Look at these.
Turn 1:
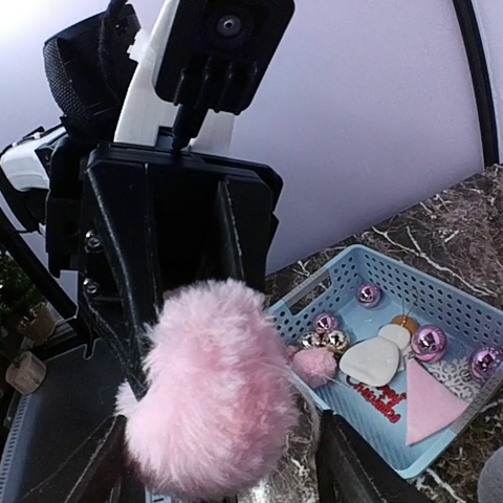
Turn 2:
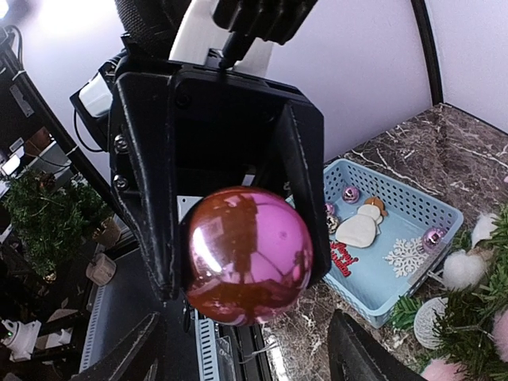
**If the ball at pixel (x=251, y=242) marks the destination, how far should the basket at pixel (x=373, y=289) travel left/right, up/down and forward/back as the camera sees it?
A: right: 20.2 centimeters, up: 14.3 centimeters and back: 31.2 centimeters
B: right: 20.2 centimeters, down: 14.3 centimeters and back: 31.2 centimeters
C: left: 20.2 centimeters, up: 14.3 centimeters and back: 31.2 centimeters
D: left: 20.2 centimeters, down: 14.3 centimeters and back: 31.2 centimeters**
C

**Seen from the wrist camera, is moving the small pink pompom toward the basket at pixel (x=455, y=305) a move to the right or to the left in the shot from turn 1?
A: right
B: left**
A

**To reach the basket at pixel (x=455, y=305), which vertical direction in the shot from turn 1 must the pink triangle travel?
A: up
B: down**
A

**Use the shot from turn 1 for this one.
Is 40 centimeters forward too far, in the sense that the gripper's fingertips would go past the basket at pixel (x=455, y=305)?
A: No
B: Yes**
B

